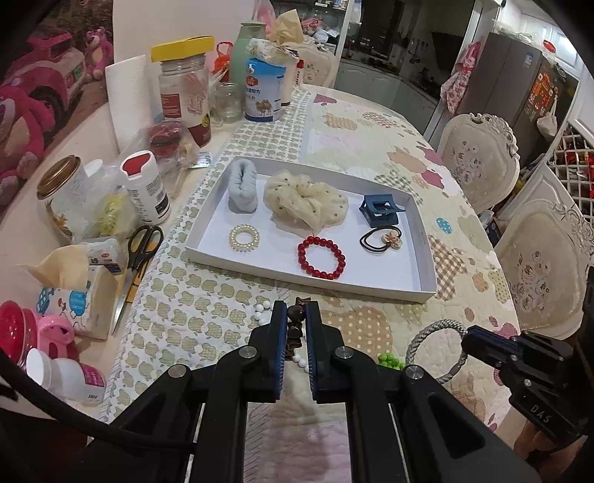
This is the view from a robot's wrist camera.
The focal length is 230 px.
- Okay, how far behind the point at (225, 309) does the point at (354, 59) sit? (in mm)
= 2212
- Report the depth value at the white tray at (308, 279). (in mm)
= 261
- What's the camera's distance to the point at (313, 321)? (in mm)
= 105
